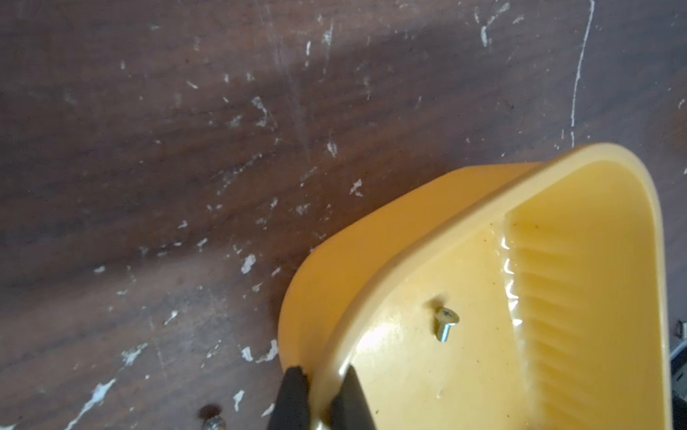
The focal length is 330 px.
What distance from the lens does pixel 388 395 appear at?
0.588ft

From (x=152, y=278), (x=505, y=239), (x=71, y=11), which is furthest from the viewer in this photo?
(x=505, y=239)

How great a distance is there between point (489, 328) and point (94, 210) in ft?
0.675

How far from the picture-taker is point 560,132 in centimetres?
21.4

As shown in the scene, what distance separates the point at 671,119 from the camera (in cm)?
28.7

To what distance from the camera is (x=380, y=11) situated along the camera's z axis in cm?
13.1

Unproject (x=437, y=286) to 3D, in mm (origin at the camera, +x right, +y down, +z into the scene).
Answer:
(48, 35, 179)

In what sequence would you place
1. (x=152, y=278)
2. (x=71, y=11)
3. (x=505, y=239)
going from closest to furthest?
(x=71, y=11)
(x=152, y=278)
(x=505, y=239)

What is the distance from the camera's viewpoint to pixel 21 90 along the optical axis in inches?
3.19

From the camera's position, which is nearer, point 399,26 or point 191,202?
point 191,202

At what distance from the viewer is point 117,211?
10.1 cm

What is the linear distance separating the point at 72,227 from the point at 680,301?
0.564 meters

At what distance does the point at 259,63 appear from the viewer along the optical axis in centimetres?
11.2

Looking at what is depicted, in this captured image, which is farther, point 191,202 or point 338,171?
point 338,171

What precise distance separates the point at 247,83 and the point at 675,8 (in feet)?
1.026

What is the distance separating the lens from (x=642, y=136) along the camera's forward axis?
0.885ft

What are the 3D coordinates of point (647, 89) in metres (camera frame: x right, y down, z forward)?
(0.217, -0.086, 0.255)

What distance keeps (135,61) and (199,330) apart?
3.68 inches

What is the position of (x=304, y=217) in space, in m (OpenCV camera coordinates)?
(-0.017, 0.001, 0.137)

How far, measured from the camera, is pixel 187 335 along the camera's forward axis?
4.89 inches

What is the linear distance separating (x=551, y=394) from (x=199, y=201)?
22.7cm

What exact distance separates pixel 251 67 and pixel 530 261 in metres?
0.168
